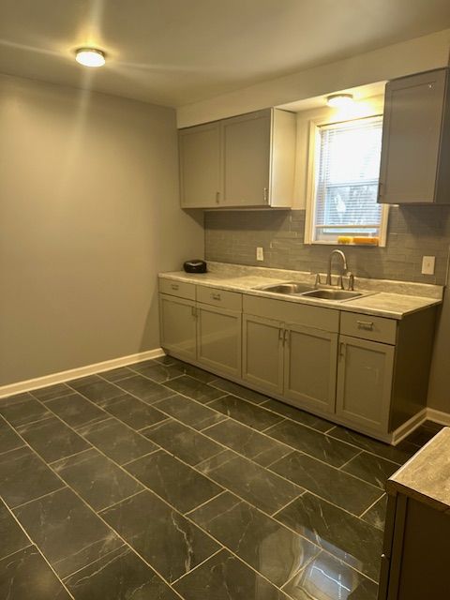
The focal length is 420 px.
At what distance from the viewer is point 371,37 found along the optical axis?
249 cm

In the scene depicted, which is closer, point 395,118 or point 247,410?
point 395,118

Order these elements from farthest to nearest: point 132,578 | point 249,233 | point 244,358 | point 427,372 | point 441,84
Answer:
point 249,233 → point 244,358 → point 427,372 → point 441,84 → point 132,578

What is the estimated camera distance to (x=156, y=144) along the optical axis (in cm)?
407

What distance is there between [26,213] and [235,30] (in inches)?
81.2

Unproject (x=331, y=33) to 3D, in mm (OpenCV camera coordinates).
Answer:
(614, -1540, 2443)

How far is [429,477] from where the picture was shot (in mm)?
1004

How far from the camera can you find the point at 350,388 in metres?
2.76

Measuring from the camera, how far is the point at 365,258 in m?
3.25

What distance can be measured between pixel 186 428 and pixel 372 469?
3.92 ft

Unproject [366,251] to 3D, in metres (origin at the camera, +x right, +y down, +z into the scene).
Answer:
(1.08, -0.37, 3.24)

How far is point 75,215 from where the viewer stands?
3615 millimetres

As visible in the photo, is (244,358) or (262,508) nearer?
(262,508)

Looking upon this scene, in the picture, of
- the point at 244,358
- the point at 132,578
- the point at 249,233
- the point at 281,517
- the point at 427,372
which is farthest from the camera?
the point at 249,233

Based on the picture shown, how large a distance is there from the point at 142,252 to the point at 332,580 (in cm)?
316

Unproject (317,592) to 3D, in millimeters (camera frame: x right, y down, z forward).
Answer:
(351, 1115, 1610)

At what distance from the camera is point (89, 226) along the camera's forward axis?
3.71 m

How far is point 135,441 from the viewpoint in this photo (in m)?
2.71

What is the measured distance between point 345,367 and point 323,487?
0.80 meters

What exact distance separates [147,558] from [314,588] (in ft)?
2.24

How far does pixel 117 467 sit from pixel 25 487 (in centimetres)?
48

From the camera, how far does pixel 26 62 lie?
292 cm

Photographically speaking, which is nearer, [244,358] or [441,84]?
[441,84]
